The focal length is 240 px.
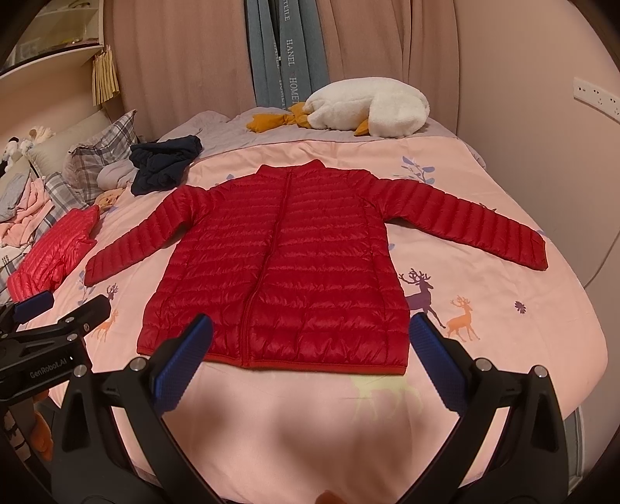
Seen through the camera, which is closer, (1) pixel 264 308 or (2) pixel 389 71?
(1) pixel 264 308

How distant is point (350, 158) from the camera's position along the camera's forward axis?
0.71 metres

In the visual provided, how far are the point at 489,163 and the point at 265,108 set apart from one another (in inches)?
52.81

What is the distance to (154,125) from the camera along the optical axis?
4.020ft

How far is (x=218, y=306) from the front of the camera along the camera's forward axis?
299 millimetres

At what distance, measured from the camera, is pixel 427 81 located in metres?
1.07

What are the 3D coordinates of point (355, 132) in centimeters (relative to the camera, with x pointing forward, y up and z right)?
(77.7, 41.0, 15.9)

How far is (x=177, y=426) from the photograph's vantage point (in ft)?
0.64

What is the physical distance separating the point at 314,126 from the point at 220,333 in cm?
80.8

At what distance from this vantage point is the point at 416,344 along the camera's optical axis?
0.325 feet

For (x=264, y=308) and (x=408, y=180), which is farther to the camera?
(x=408, y=180)

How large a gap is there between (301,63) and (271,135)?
0.71m

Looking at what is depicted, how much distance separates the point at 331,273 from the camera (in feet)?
1.13

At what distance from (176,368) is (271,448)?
0.668 ft

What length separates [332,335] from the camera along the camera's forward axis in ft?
0.85

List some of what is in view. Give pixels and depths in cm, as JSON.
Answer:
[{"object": "red quilted puffer jacket", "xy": [279, 264], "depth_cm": 36.0}]

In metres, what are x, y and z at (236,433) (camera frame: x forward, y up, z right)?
(0.196, -0.209, -0.082)

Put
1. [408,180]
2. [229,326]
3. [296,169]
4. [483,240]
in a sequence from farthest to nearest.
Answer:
[296,169], [408,180], [483,240], [229,326]
